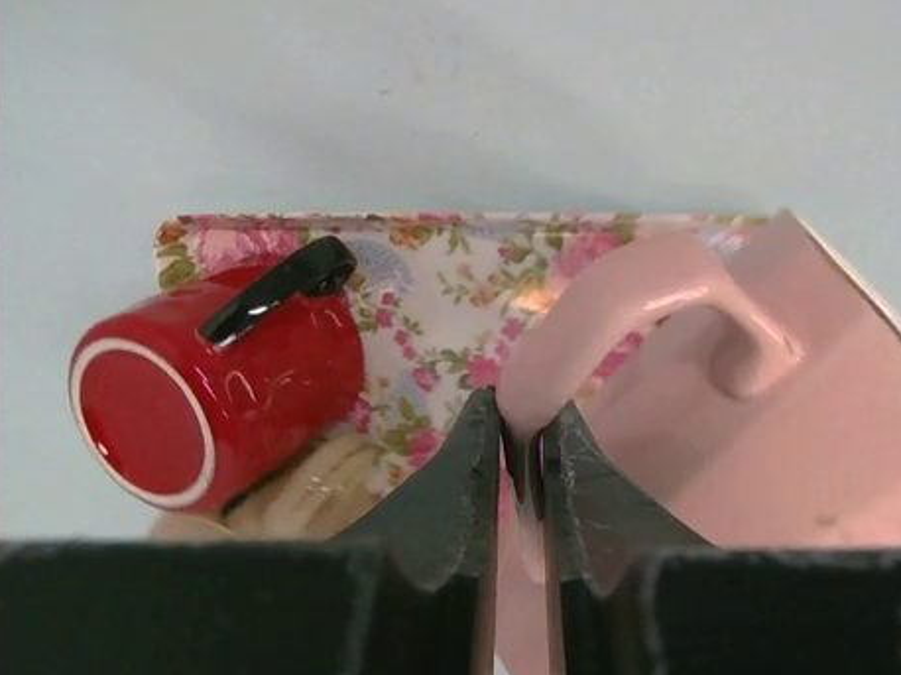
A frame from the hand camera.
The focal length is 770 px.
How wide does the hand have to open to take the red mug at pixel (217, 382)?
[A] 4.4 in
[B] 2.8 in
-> A
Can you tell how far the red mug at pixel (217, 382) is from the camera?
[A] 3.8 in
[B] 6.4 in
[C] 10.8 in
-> C
